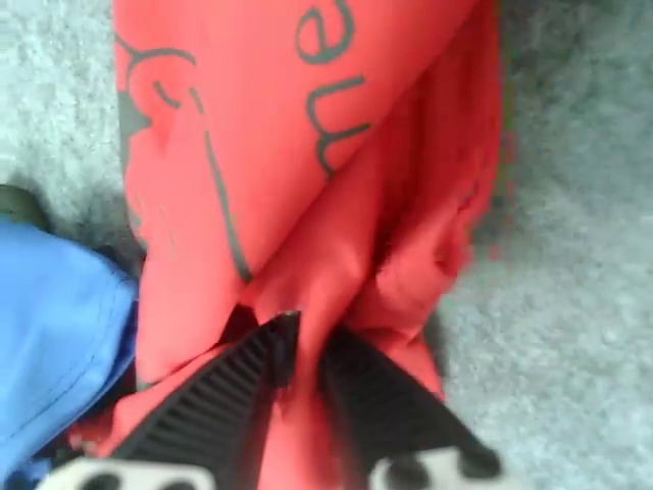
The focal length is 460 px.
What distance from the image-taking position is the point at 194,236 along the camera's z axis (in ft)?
0.376

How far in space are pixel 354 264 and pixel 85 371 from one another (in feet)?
0.391

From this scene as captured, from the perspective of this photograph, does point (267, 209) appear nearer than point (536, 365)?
Yes

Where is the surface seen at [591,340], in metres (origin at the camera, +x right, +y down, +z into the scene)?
(0.070, 0.025, 0.122)

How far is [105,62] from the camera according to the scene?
0.164 meters

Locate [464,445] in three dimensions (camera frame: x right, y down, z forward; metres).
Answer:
(0.024, 0.035, 0.080)

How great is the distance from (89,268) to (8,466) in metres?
0.076

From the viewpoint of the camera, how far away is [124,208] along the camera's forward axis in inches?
7.42

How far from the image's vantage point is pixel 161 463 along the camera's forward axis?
0.079 metres

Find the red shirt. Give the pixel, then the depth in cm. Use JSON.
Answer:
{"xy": [307, 153], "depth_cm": 9.3}

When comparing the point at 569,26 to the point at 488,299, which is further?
the point at 488,299

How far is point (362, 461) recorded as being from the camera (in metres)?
0.079

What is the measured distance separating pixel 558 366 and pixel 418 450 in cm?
6.9

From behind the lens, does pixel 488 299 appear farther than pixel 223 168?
Yes

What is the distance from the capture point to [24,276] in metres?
0.170

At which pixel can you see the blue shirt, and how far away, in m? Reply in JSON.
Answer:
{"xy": [51, 338], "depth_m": 0.173}

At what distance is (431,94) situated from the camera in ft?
0.334

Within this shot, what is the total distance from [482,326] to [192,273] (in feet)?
0.274

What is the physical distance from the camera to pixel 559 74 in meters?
0.104
